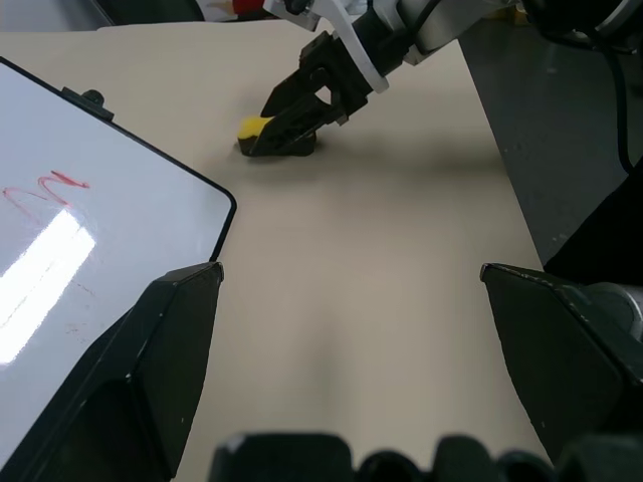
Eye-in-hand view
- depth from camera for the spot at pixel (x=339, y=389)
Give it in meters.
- 0.202 m.
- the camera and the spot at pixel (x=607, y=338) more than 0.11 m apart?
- No.
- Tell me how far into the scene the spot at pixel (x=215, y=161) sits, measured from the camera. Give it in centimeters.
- 34.3 cm.
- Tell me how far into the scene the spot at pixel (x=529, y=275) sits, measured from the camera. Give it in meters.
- 0.083 m.
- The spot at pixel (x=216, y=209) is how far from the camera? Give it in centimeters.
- 28.4 cm.
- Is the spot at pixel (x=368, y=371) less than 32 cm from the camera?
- Yes.
